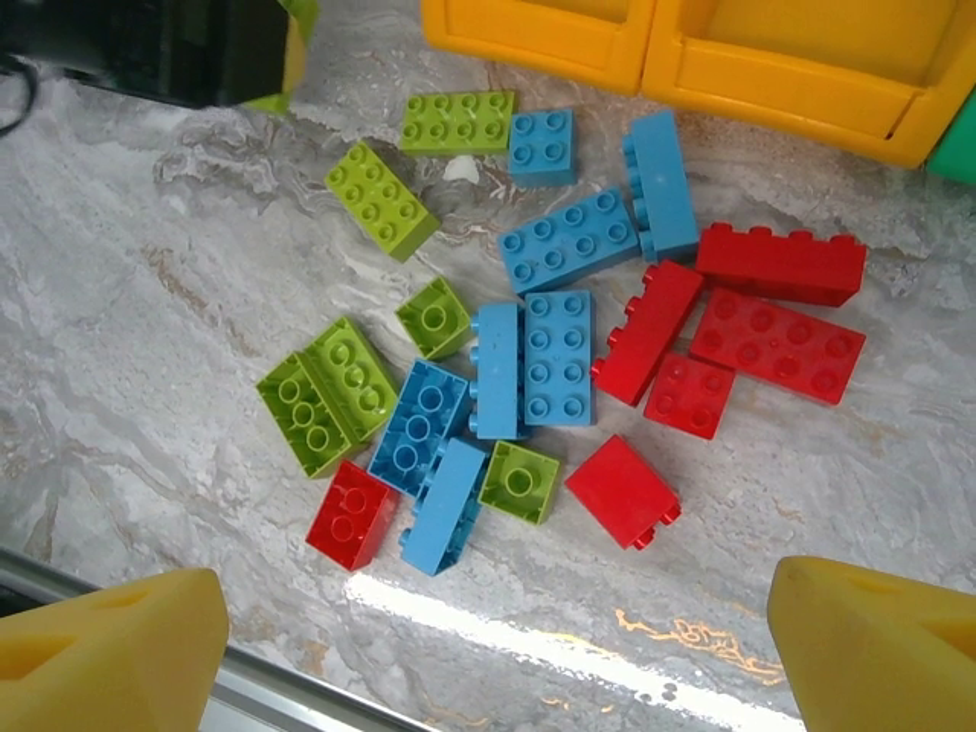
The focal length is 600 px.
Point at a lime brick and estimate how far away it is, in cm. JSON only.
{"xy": [388, 212], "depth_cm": 32.0}
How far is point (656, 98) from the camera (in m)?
0.271
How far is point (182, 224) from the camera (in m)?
0.388
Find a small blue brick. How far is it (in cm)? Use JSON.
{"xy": [557, 316], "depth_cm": 28.4}
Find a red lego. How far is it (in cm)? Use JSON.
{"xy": [615, 484], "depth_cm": 25.5}
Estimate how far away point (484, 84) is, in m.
0.331
